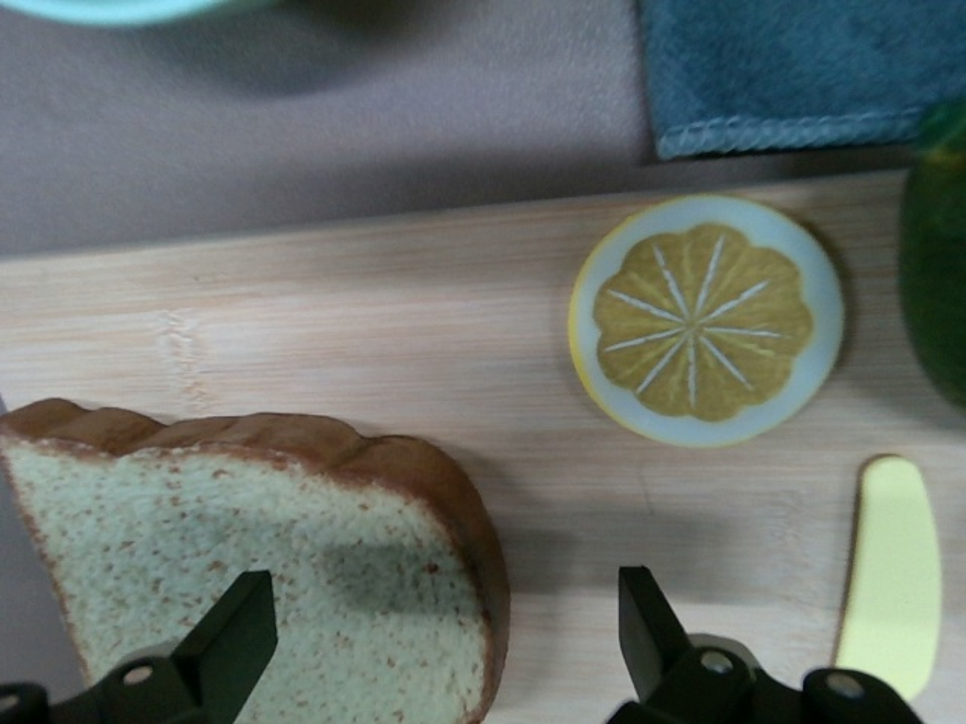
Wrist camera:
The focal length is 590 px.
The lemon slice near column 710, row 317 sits 5.1 inches from the camera.
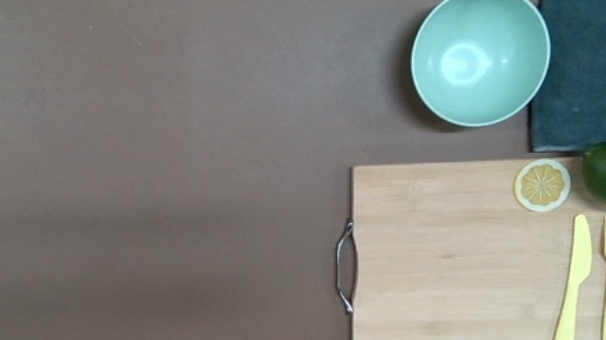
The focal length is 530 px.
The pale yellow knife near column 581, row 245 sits 23.4 inches from the camera.
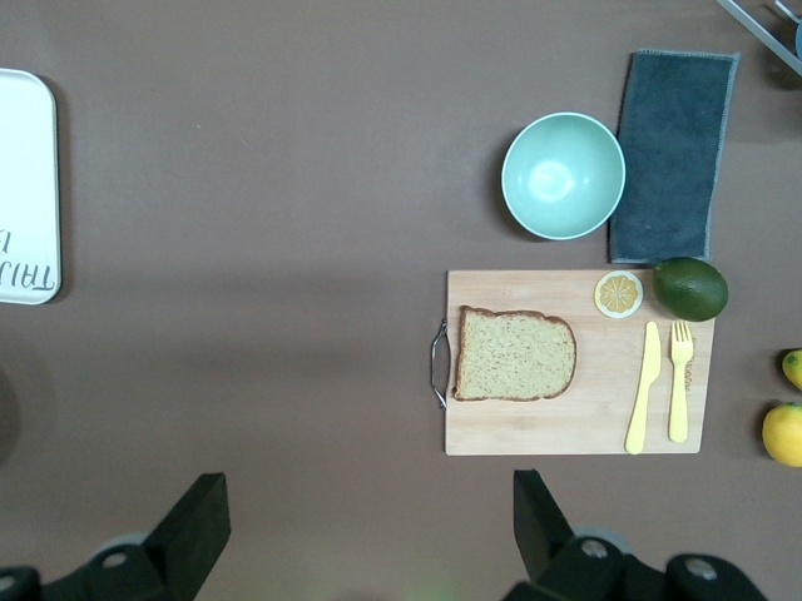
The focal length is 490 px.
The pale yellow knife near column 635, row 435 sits 24.1 inches from the camera.
